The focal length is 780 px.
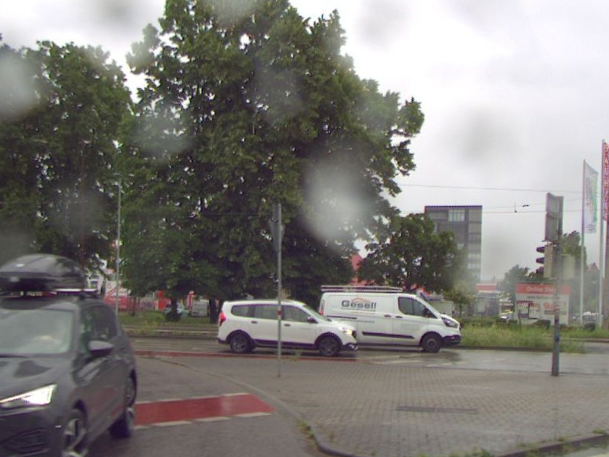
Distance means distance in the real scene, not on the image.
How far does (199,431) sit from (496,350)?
19.5 m

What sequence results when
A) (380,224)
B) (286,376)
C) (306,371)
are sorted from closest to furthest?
(286,376)
(306,371)
(380,224)

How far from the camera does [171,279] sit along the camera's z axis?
4718 centimetres

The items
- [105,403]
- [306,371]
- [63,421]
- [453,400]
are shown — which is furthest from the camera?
[306,371]

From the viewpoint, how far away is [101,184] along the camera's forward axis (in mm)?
63464

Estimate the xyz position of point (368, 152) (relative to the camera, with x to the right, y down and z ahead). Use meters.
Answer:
(4.14, -4.86, 54.43)

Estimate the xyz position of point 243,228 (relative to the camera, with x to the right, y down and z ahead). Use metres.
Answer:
(-3.88, 0.02, 49.27)

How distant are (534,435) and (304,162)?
42.6m

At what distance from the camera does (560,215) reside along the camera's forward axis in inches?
803

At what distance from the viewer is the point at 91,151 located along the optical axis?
205 feet

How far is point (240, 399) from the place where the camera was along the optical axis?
41.4 ft

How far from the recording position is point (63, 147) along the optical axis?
56551mm

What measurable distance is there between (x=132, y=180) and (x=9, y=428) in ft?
162

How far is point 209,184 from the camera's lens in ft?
172

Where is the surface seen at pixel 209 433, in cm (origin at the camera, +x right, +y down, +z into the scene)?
(-114, 238, 921)

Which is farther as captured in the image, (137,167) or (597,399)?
(137,167)

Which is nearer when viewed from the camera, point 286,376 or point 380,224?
point 286,376

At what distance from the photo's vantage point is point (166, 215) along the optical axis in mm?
50697

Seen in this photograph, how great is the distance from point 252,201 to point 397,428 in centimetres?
3902

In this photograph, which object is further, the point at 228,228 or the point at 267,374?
the point at 228,228

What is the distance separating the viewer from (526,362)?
888 inches

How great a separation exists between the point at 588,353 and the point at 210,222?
27.2m

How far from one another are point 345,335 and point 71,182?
45.6m
